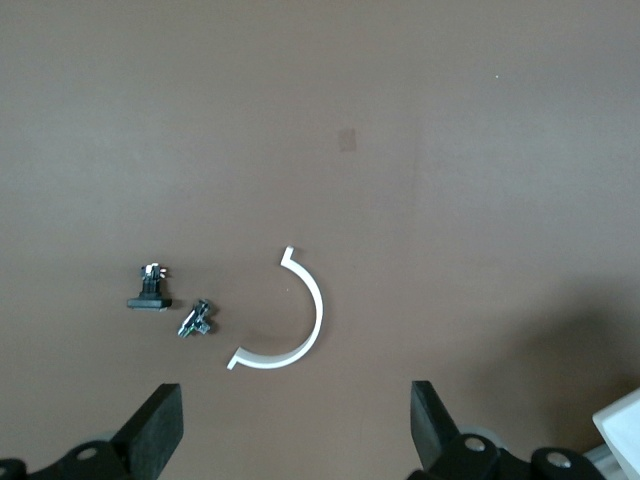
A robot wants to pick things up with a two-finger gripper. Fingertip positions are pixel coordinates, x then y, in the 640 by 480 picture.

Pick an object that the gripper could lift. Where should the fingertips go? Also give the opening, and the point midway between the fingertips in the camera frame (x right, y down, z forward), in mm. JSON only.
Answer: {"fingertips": [[182, 311], [217, 331]], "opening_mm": 57, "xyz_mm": [-177, 111, 558]}

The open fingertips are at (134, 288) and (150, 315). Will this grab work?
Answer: Yes

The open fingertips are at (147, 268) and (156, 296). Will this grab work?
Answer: No

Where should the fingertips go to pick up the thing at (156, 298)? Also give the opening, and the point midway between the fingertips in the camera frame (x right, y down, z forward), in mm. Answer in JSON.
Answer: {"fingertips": [[127, 286], [186, 298]], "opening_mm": 87, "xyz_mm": [-238, 69, 554]}

